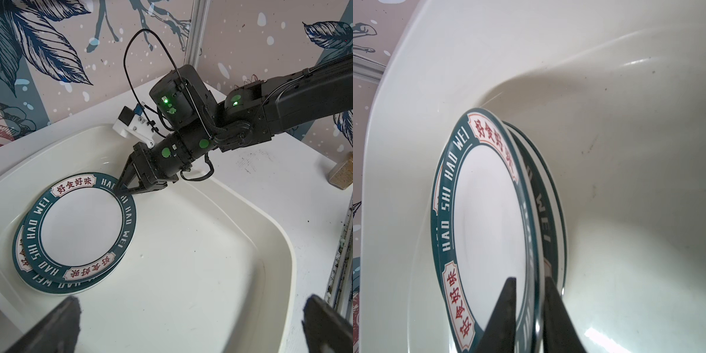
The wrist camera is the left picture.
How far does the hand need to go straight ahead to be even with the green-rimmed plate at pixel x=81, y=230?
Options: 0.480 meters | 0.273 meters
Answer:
0.273 meters
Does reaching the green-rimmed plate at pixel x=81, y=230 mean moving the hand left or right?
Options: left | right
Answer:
left
